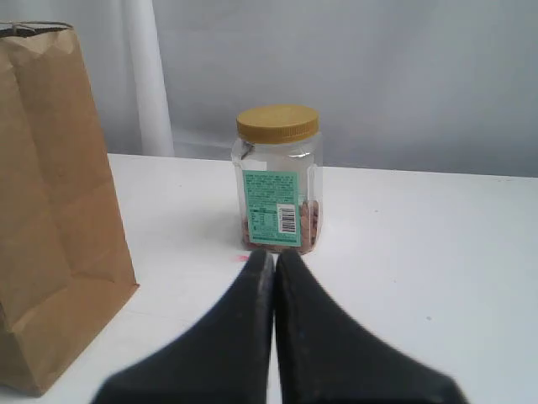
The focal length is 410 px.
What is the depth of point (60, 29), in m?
0.334
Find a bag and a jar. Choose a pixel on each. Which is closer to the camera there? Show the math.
Bag: pixel (50, 220), depth: about 33.5 cm
Jar: pixel (279, 180), depth: about 44.8 cm
Compare the depths: 33.5 < 44.8
Closer: bag
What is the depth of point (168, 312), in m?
0.417
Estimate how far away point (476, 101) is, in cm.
71.4
